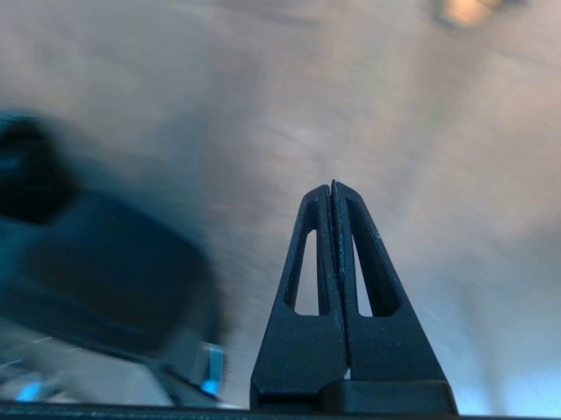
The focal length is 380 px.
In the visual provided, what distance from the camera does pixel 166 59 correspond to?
370 millimetres

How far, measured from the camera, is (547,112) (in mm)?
352

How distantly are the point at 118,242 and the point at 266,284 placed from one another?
0.257m

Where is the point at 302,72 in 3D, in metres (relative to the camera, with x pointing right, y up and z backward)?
(0.021, 0.132, -0.360)

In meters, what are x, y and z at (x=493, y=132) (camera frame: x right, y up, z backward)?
(0.218, 0.080, -0.374)

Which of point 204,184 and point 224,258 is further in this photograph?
point 224,258

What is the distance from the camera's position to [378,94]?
36.2cm

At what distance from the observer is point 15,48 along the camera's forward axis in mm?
386

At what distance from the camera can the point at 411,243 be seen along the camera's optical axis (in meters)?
0.502

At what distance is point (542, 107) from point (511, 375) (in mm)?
612

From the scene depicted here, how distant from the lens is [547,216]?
44.0 centimetres

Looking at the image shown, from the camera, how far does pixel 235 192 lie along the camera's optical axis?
0.477 meters

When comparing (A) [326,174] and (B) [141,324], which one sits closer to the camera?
(B) [141,324]

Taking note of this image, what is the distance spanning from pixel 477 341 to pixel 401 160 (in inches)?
17.28

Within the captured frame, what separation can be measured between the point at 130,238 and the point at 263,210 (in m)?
0.162

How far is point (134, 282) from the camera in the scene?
0.399 m

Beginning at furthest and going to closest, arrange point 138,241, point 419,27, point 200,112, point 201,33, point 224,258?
1. point 224,258
2. point 138,241
3. point 200,112
4. point 201,33
5. point 419,27

